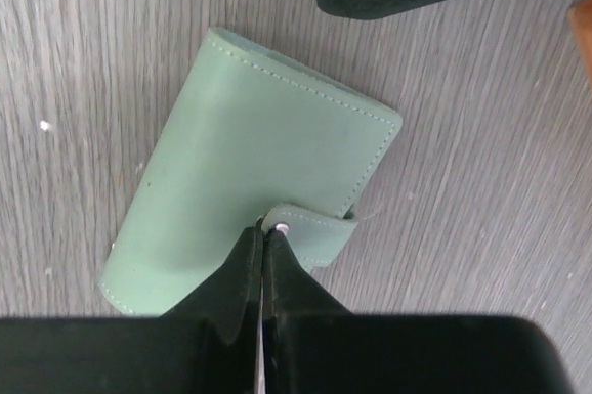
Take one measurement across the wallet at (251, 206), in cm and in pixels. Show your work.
Actual size: about 7.5 cm
Endpoints: (150, 160), (342, 247)
Apparent size = sqrt((342 - 150)^2 + (247 - 160)^2) = 211 px
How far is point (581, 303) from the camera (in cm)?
26.1
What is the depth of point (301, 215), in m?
0.148
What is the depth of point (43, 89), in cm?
14.0
